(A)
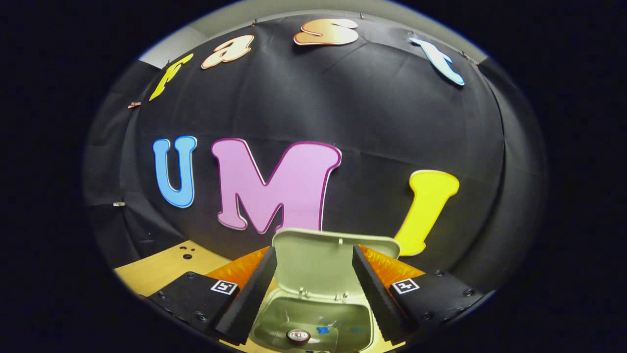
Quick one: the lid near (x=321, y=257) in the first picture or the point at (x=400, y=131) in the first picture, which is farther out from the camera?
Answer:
The point at (x=400, y=131) in the first picture is deeper.
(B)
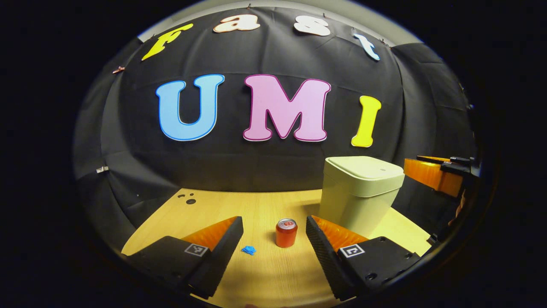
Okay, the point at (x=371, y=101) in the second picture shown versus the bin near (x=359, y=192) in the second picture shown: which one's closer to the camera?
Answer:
Pretty sure it's the bin near (x=359, y=192) in the second picture shown.
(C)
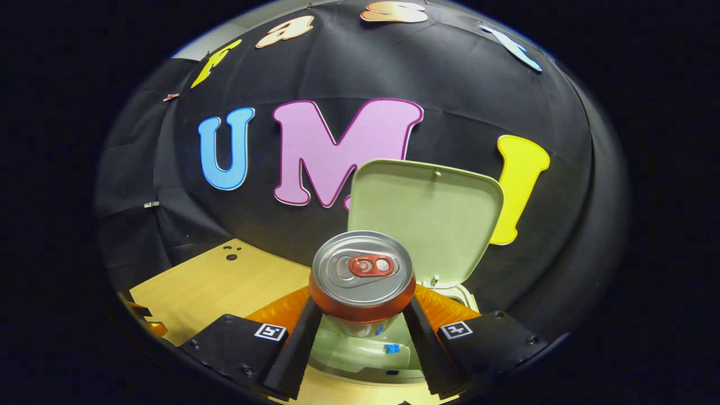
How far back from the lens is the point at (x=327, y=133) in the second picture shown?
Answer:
The point at (x=327, y=133) in the second picture shown sits about 57.2 cm away.
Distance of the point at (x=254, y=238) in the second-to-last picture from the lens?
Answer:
39.1 cm or so.
